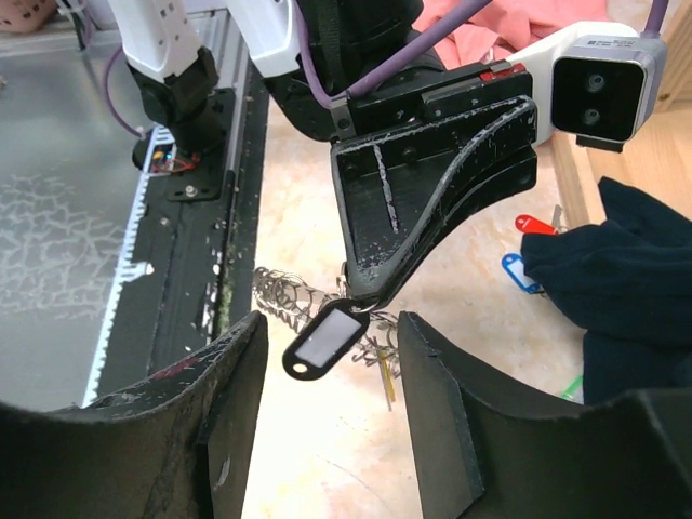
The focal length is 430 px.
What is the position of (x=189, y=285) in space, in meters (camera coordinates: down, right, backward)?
(0.026, -0.178, -0.482)

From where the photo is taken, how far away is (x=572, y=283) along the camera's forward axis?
1.187ft

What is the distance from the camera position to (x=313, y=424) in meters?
0.40

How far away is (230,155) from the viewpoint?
0.57m

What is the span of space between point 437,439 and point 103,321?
18.70 inches

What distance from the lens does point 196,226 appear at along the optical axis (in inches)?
20.44

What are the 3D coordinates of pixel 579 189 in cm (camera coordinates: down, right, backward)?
(-7.4, 23.7, -42.7)

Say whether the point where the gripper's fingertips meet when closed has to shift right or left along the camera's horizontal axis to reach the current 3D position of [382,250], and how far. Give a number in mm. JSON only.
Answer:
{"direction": "right", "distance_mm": 19}

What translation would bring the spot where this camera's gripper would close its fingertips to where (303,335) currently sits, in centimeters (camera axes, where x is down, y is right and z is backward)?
(1.0, -1.4, -2.8)

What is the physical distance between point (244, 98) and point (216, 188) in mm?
174

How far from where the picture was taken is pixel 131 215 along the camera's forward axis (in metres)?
0.54

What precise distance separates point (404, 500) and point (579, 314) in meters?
0.22

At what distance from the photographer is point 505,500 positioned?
6.3cm

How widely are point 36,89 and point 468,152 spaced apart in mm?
779

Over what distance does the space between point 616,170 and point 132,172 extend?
0.61 metres

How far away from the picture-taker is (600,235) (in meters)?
0.39

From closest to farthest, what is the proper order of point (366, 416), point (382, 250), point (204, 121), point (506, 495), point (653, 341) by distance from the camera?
1. point (506, 495)
2. point (382, 250)
3. point (653, 341)
4. point (366, 416)
5. point (204, 121)

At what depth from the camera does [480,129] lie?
0.20 m

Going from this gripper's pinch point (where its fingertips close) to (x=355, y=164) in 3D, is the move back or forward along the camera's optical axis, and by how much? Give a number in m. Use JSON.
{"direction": "forward", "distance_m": 0.061}

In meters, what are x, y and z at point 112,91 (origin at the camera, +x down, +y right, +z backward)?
(-0.271, -0.367, -0.661)

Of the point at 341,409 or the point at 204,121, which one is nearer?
the point at 341,409

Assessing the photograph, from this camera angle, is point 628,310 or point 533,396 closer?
point 533,396

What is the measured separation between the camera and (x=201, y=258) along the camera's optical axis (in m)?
0.50

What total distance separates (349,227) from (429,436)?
0.11 meters

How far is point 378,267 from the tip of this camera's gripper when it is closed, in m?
0.04

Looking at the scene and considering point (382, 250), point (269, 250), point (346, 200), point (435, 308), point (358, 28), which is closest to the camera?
point (382, 250)

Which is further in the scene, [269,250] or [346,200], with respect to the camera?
[269,250]
